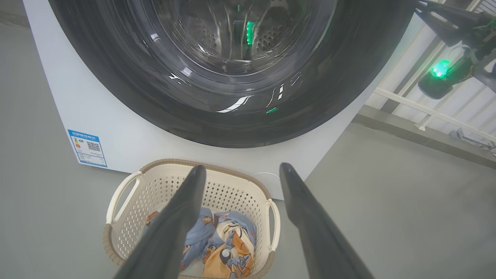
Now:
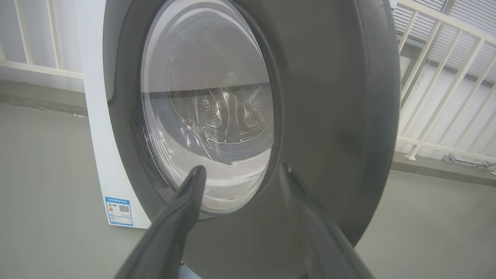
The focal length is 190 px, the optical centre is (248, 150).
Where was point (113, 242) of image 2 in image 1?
[84, 183]
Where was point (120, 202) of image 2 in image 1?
[88, 137]
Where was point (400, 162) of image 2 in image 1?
[408, 130]
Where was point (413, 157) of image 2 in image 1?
[423, 127]
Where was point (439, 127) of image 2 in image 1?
[460, 99]
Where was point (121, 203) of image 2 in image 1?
[89, 139]
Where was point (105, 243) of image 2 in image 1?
[75, 184]
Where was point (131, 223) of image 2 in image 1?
[104, 164]
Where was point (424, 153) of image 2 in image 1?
[434, 125]
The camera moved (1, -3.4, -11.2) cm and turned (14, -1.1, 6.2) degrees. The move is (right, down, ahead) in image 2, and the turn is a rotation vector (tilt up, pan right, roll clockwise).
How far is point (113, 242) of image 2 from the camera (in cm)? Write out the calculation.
In image 1: (84, 183)
Lens distortion: too large to triangulate
Estimated depth ≈ 54.0 cm
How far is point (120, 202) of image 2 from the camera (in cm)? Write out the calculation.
In image 1: (88, 137)
Lens distortion: too large to triangulate
Estimated depth ≈ 52.2 cm
